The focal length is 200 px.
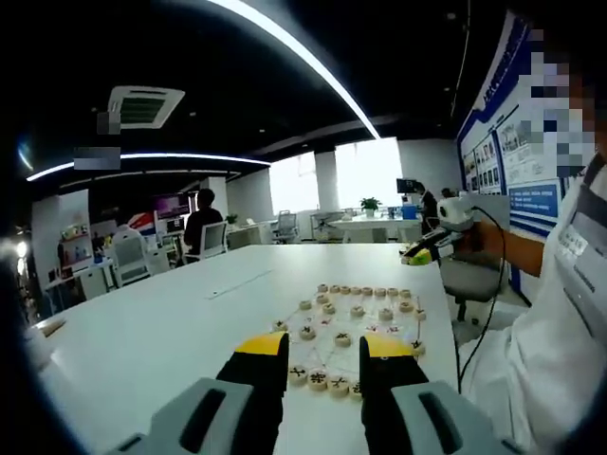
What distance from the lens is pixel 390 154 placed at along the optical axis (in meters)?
4.292

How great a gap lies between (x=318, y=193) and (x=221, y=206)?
3.416m

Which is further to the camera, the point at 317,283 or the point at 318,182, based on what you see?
the point at 318,182

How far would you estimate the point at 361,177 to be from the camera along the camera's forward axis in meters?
4.692

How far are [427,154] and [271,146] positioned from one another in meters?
3.863

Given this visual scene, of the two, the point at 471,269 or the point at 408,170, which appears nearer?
the point at 471,269

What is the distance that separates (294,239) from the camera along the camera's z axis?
4.651 m

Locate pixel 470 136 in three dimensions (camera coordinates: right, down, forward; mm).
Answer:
(2784, -1967, 2443)

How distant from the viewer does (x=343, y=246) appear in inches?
39.08

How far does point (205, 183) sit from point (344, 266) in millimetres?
6783

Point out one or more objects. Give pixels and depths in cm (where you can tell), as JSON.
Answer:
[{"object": "white power strip", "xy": [237, 282], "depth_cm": 61.8}, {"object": "large white table", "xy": [142, 332]}]

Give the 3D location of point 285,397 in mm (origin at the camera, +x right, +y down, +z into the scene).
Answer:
(-37, 179, 184)

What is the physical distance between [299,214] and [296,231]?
1078 mm

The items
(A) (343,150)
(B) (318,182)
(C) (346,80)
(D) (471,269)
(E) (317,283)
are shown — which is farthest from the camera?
(B) (318,182)

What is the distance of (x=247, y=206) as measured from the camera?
6.430 m

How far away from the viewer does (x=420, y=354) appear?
223mm

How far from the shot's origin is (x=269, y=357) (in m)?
0.079

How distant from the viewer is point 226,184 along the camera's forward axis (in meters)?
6.573
